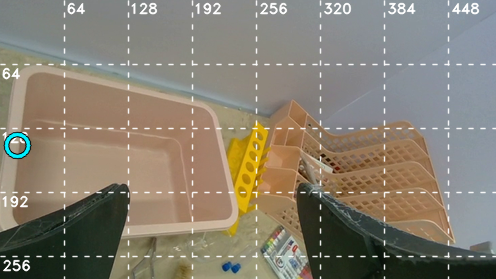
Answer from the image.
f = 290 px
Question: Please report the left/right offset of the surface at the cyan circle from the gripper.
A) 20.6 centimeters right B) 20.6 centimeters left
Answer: B

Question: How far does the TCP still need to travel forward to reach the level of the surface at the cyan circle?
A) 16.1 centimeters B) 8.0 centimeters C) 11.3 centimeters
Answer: C

